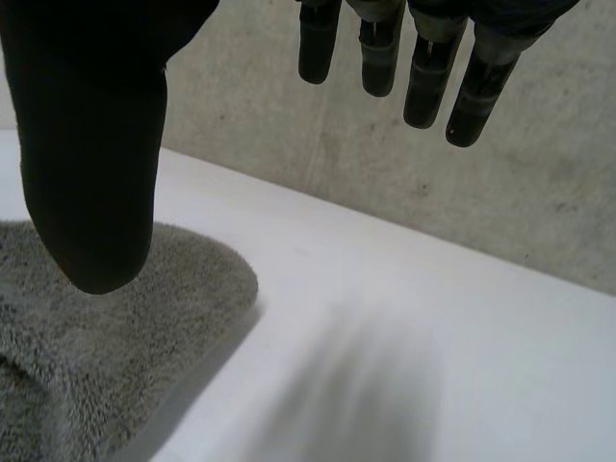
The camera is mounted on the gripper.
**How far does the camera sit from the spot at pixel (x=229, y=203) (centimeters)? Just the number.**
59.8

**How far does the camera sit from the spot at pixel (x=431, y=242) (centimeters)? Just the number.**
62.7

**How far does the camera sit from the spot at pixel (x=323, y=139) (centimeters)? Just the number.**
69.4

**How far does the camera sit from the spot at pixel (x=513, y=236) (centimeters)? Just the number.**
60.3

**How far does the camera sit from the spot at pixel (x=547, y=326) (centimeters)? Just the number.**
43.9

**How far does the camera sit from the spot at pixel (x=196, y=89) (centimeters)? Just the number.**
78.0

